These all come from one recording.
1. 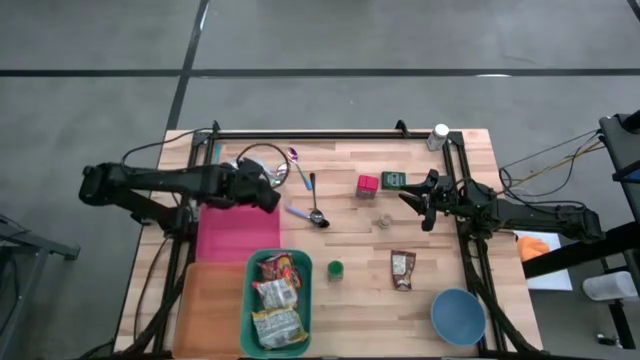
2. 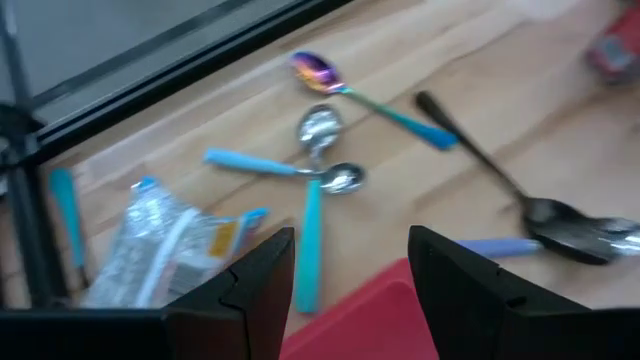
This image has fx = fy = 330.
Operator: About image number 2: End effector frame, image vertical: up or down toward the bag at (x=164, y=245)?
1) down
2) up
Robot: 1
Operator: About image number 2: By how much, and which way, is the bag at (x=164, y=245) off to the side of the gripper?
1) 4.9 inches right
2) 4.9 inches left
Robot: 2
